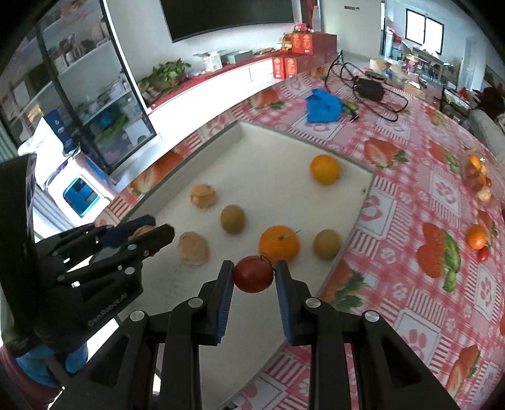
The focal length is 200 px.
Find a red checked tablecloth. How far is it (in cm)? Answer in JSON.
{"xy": [407, 202], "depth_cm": 19.6}
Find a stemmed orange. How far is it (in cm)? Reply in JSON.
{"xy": [278, 243], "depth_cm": 15.6}
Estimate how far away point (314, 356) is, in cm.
4.8
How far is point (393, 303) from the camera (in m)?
0.14
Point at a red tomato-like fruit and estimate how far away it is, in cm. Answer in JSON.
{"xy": [253, 273], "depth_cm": 10.6}
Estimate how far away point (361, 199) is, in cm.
20.6
